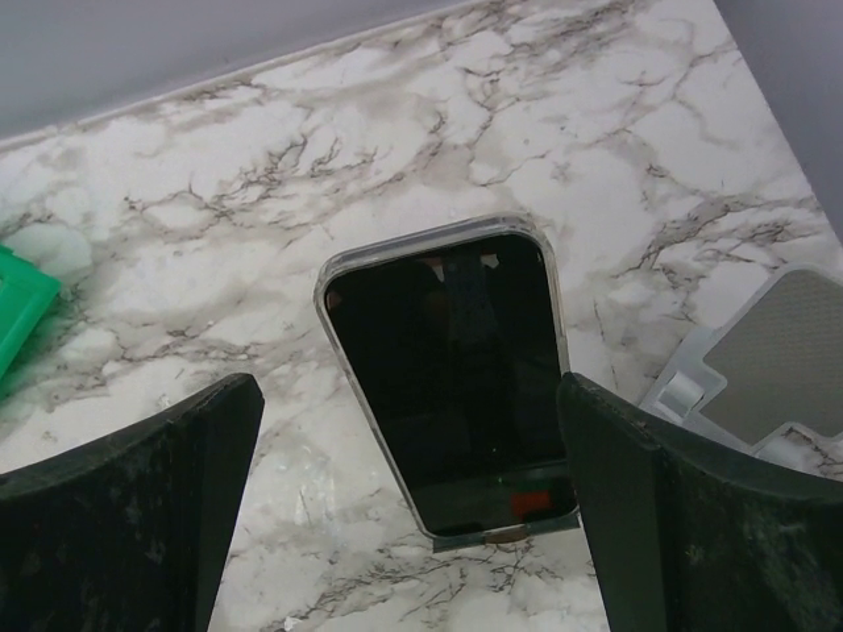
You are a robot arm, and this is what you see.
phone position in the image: x=448, y=383
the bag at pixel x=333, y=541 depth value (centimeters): No bag in view
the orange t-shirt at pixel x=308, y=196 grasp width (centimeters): Orange t-shirt not visible
